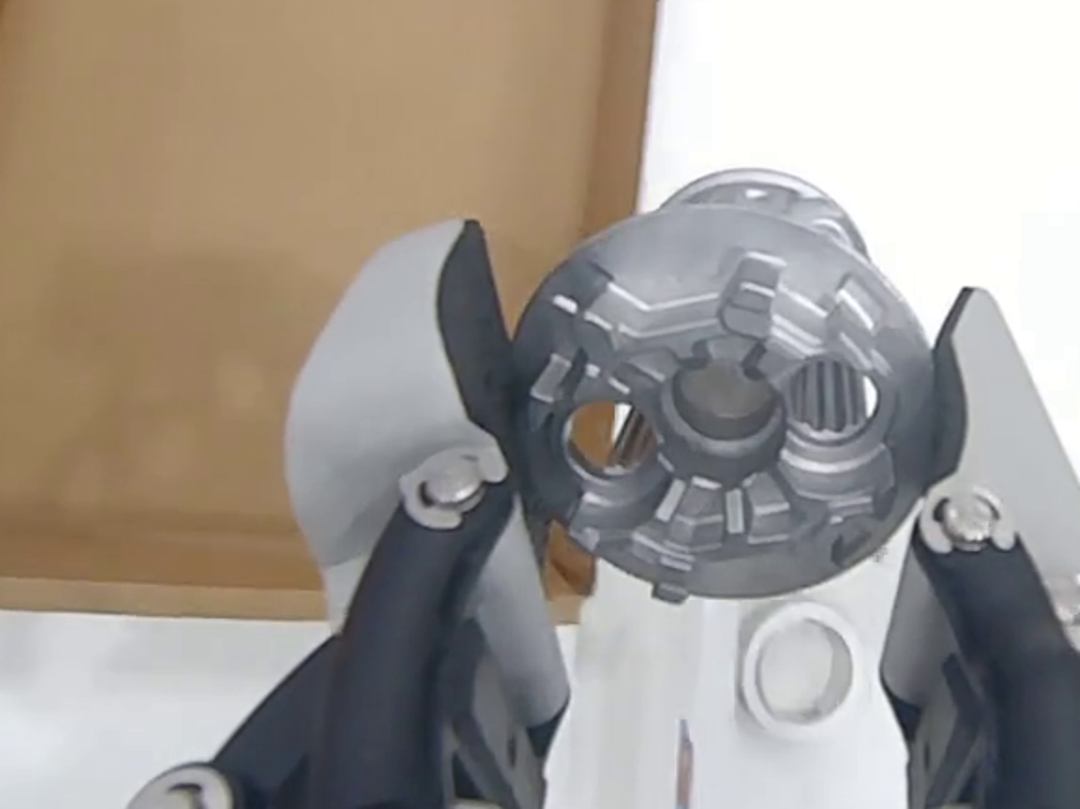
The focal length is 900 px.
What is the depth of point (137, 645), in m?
0.276
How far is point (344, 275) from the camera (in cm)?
31.3
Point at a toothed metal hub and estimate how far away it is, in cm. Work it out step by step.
Position in the image: (727, 413)
Opposite edges: (608, 229), (829, 576)
Span in pixels = √((829 − 608)² + (576 − 229)²) = 411 px
Actual span ≈ 5.8 cm
Depth = focal length × actual span / span in pixels = 900 × 5.8 / 411 = 12.7 cm
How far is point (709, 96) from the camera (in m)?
0.370
